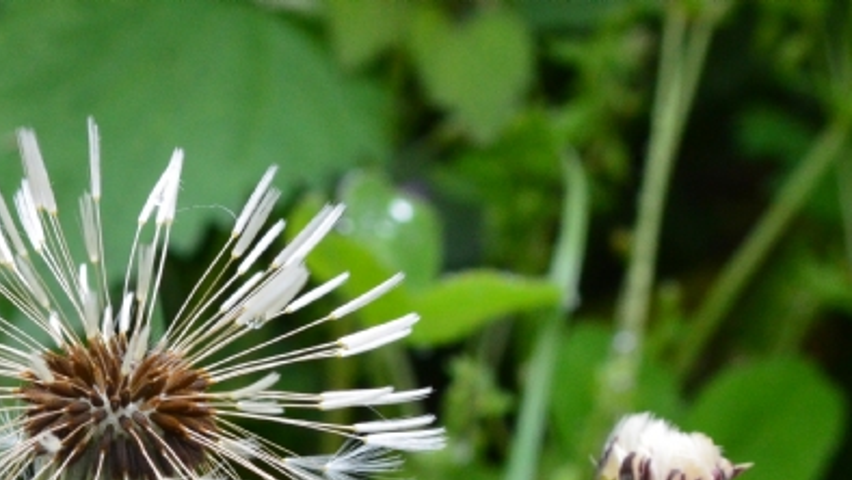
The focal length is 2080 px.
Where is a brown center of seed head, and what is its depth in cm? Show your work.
Pixel: (122, 409)
Edge pixels: (20, 392), (215, 427)
Span in the image = √((215 − 20)² + (427 − 392)²) = 198 px
True span ≈ 1.3 cm
Distance from the camera = focal length × true span ÷ span in the image = 2080 × 1.3 ÷ 198 = 13.7 cm
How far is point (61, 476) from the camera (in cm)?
13.9
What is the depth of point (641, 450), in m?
0.13
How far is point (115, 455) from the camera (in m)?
0.14
